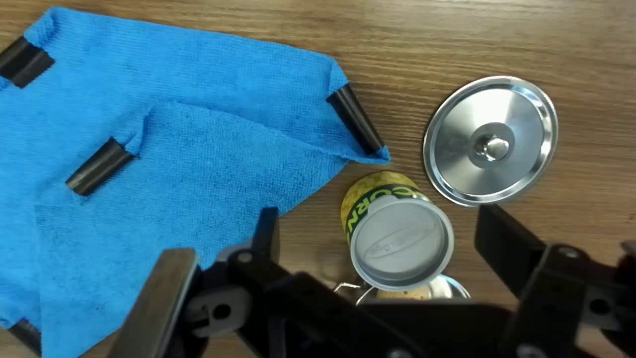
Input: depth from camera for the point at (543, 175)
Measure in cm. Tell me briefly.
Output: The z-distance from the camera to the point at (543, 175) is 28.9 cm.
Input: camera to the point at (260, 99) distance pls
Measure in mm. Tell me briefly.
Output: The distance between the lens and the point at (260, 99) is 261 mm.
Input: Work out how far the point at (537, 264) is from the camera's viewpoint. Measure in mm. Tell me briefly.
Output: The depth of the point at (537, 264) is 113 mm.
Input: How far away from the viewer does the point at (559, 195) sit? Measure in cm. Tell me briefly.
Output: From where the picture was taken, the point at (559, 195) is about 29.5 cm away.
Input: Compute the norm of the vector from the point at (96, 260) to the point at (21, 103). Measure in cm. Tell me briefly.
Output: Between the point at (96, 260) and the point at (21, 103), the distance is 12.7 cm.
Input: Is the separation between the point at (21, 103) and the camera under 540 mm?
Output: yep
